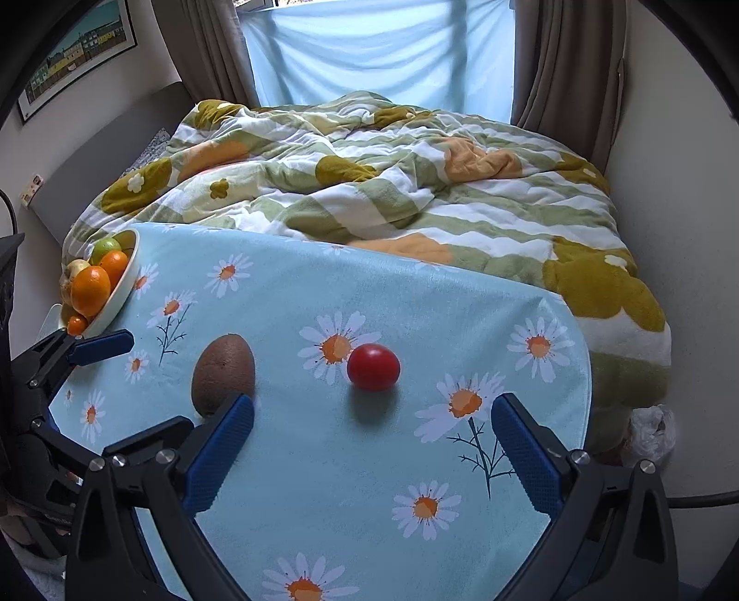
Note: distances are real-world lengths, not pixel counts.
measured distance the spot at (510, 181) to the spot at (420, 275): 21.8 in
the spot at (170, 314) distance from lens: 9.5 in
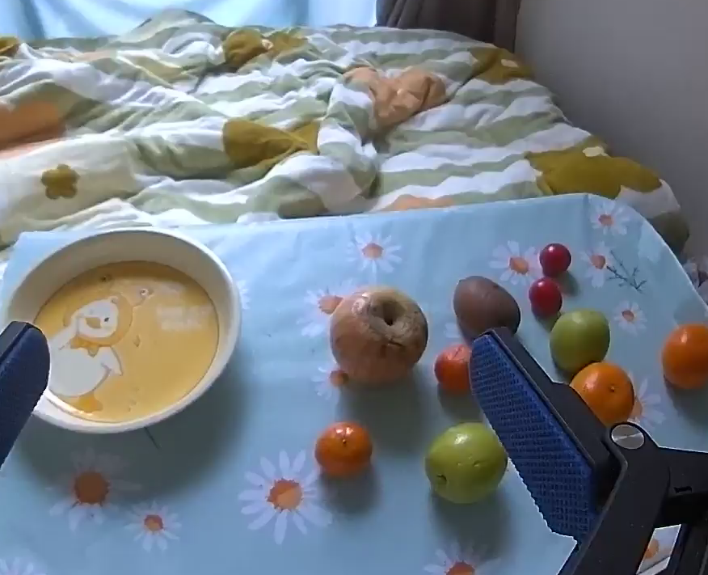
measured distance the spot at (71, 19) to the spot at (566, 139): 58.7 in
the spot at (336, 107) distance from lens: 34.4 in
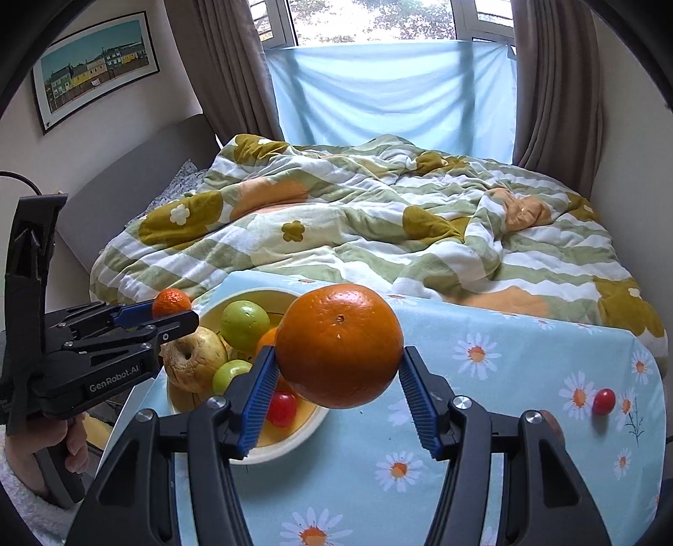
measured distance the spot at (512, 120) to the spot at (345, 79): 35.5 in
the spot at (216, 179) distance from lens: 35.6 in
